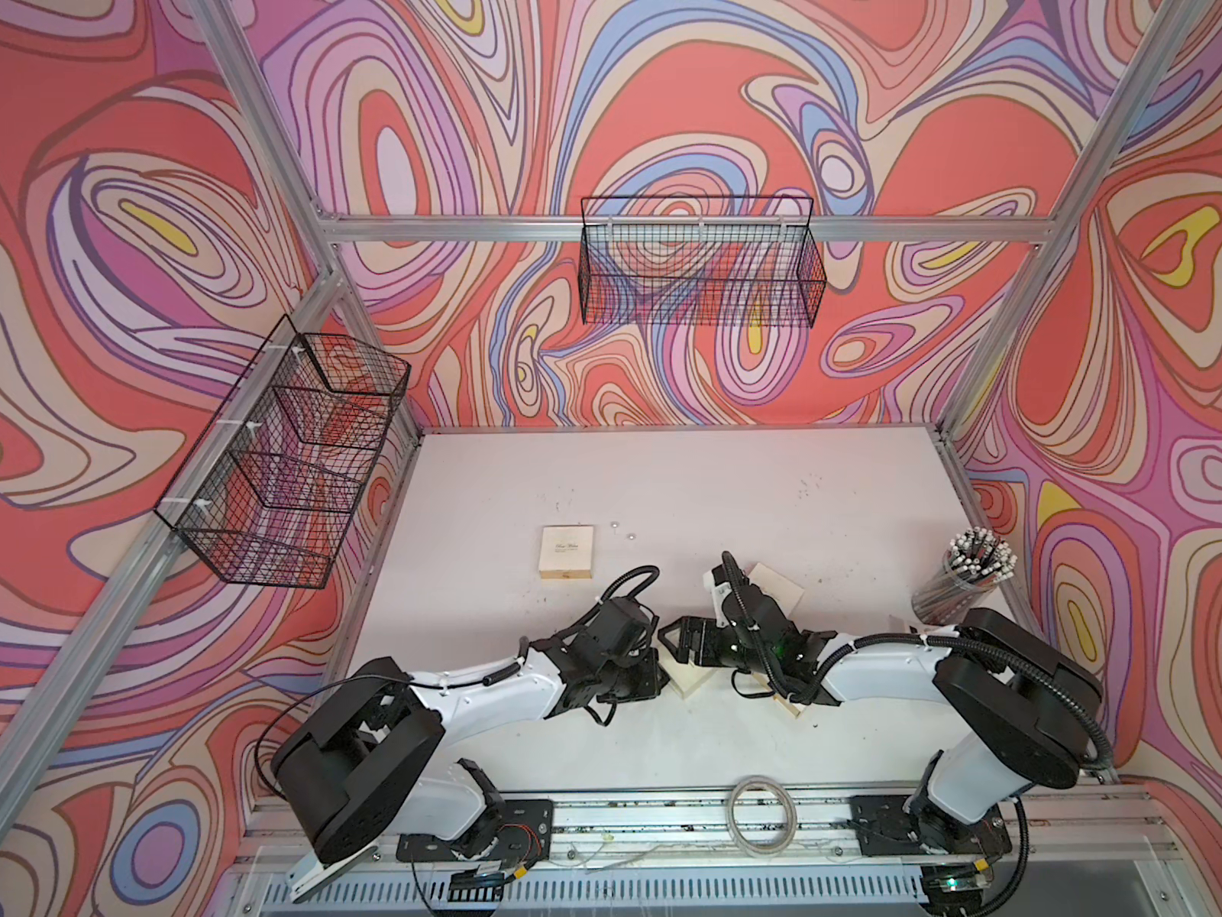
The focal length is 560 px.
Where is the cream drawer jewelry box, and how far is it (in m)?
(565, 552), 0.988 m
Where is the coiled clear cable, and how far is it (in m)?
(781, 789), 0.762 m
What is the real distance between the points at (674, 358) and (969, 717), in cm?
83.6
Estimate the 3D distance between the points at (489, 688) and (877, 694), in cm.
39.5
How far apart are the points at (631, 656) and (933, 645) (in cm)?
40.4
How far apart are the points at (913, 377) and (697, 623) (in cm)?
73.9
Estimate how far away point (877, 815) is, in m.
0.751
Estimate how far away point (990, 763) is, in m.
0.525
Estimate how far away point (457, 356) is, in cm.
111.6
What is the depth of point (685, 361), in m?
1.137
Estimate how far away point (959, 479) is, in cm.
119.4
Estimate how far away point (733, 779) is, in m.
0.783
